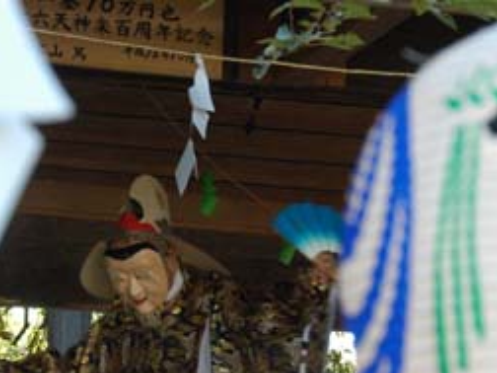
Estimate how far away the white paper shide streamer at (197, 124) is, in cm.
385.9
